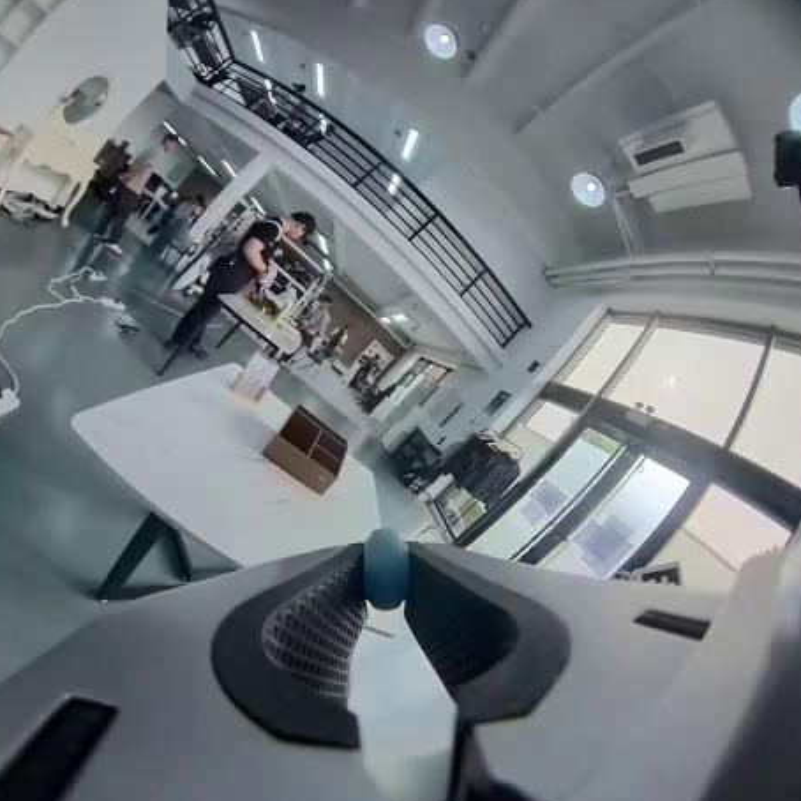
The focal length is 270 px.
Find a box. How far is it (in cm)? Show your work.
Position in the image: (318, 459)
Edges: (280, 429), (337, 472)
Size in the image = sqrt((337 - 280)**2 + (472 - 429)**2) = 71 px
Real size ~ 20.2 cm
Depth = focal length * real size / size in the image = 270 * 20.2 / 71 = 76.8 cm
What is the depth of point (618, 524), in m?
1.891
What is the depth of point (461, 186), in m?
3.691
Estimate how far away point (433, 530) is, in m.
3.317
